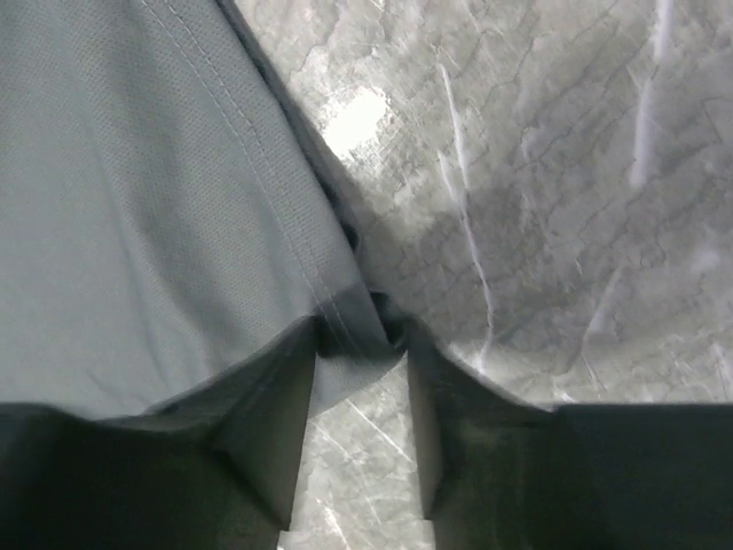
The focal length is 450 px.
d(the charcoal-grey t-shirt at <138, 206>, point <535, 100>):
13.0 cm
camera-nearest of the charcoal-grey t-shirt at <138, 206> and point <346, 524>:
The charcoal-grey t-shirt at <138, 206>
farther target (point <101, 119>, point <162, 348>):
Point <162, 348>
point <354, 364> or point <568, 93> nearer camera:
Point <568, 93>
